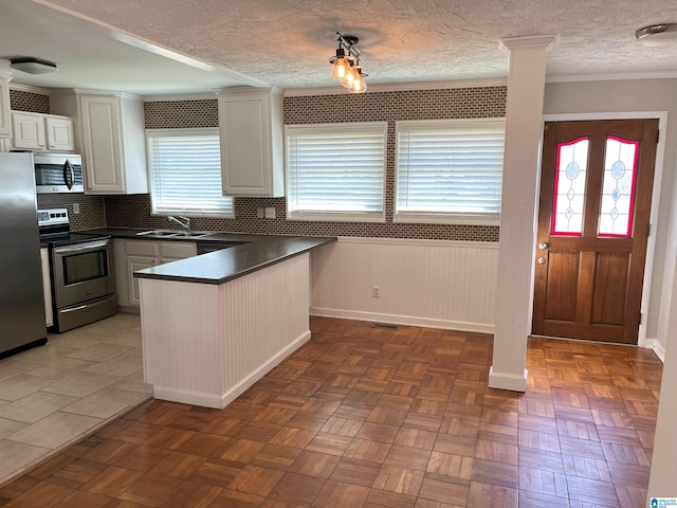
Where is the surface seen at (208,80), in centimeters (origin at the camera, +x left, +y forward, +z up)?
(121, 453, 161)

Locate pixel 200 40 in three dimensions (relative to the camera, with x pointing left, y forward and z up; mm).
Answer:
(903, 3182, 1394)

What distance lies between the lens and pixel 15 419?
3010 millimetres

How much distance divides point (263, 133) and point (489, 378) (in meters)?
3.13

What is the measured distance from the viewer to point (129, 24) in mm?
2816

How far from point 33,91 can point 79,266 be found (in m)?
1.86

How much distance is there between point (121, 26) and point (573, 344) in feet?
14.3

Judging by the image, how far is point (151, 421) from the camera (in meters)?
3.01

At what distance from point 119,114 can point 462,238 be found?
12.7ft

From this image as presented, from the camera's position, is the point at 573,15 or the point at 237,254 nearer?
the point at 573,15

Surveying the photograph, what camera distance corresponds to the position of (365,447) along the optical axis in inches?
107

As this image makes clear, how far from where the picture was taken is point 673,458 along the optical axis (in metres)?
1.13

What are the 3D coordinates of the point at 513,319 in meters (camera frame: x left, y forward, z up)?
(-1.22, 3.40, -0.45)

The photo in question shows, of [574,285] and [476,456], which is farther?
[574,285]

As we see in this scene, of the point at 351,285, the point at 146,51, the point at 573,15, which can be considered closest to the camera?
the point at 573,15

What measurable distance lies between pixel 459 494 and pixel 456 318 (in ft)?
8.77

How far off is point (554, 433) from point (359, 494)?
4.34 ft

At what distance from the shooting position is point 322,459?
2.61 m

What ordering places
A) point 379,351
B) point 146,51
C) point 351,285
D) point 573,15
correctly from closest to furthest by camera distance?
1. point 573,15
2. point 146,51
3. point 379,351
4. point 351,285

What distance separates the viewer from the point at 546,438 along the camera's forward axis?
9.27 ft

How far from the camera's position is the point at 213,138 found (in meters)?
5.45

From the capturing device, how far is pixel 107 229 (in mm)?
5812

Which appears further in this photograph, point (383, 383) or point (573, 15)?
point (383, 383)
